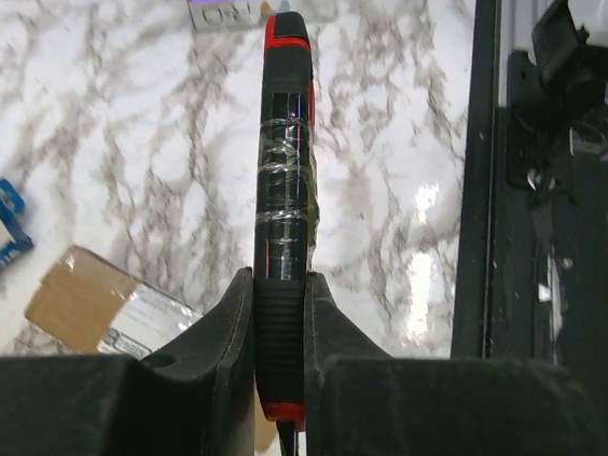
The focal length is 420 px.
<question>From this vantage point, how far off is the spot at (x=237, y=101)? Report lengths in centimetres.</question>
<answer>~52.2 cm.</answer>
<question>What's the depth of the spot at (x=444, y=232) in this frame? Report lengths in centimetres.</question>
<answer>~46.0 cm.</answer>
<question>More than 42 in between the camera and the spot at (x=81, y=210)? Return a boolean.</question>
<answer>False</answer>
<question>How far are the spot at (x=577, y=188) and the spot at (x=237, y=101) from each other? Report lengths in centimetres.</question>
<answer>~41.2 cm.</answer>
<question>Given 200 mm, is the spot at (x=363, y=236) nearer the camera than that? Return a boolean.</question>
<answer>False</answer>
